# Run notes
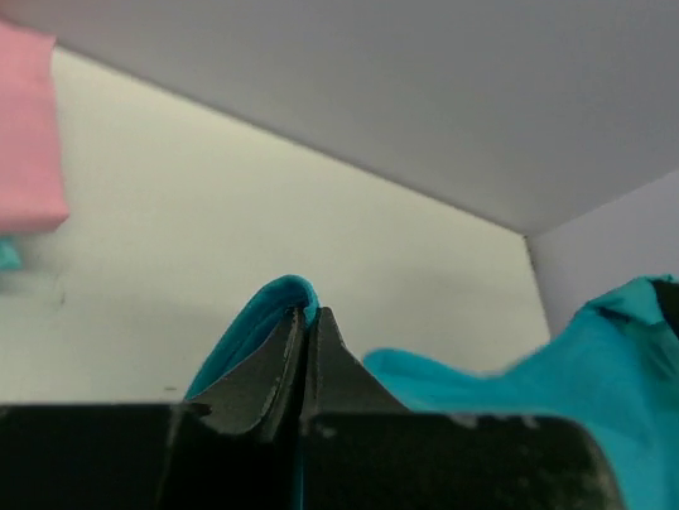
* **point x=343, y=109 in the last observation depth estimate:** 651 mm
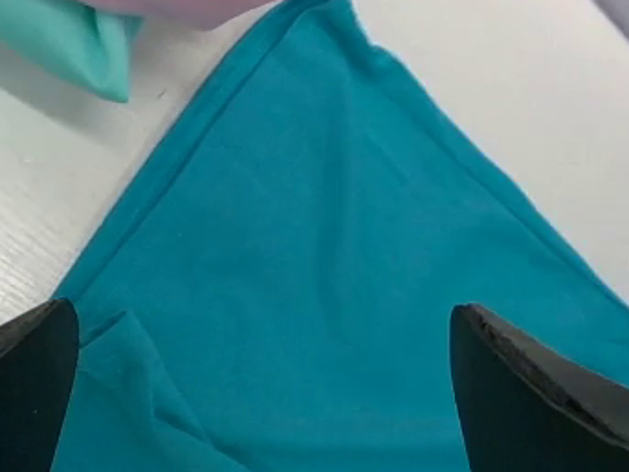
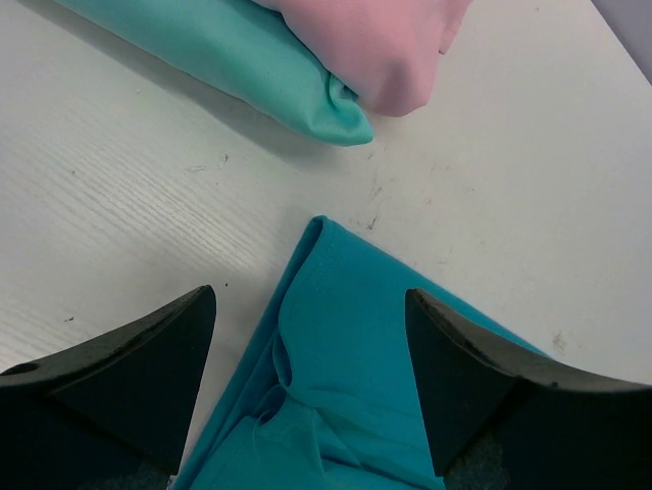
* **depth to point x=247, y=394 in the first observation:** 81 mm
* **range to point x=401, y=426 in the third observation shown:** 253 mm
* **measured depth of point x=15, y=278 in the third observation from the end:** 402 mm
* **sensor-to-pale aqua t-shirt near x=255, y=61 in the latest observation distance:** 171 mm
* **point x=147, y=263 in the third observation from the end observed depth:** 479 mm
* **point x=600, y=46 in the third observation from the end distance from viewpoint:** 576 mm
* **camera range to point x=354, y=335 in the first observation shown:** 609 mm
